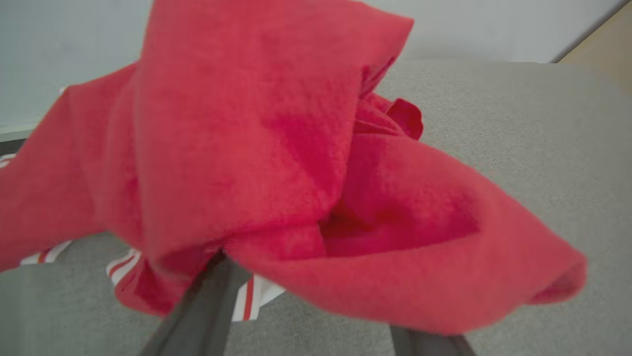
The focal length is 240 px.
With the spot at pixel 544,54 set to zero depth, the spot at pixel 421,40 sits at -10.1 centimeters.
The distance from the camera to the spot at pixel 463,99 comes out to 24.6 centimeters.
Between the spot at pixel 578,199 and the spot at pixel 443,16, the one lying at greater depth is the spot at pixel 443,16.
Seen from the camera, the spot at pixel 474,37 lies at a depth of 49.4 centimeters.
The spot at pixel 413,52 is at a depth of 48.8 centimeters.
